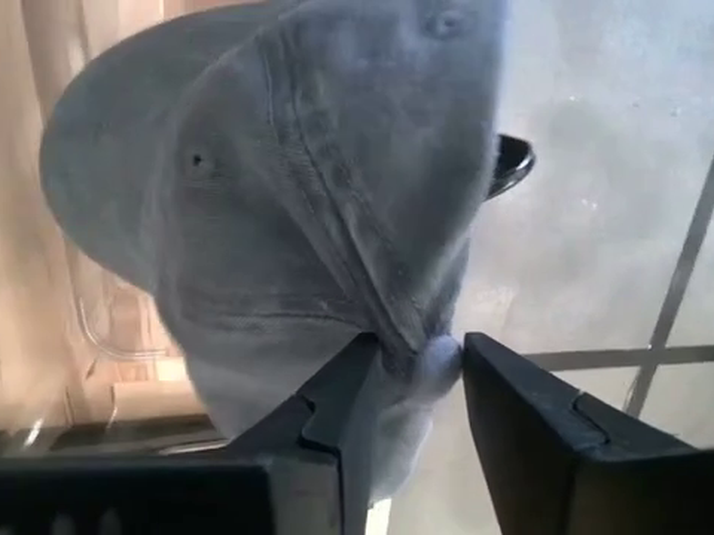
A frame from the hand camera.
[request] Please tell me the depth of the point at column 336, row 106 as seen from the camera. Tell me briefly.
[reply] 10.7 centimeters or so.
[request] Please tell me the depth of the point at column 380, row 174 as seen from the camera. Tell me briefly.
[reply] 10.8 centimeters or so.
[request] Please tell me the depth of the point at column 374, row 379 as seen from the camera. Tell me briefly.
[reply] 8.6 centimeters or so.
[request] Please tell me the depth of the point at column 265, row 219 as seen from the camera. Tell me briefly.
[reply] 11.9 centimeters or so.
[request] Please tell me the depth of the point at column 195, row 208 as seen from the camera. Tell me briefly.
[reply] 12.7 centimeters or so.
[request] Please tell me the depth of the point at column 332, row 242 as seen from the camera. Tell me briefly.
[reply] 11.0 centimeters or so.
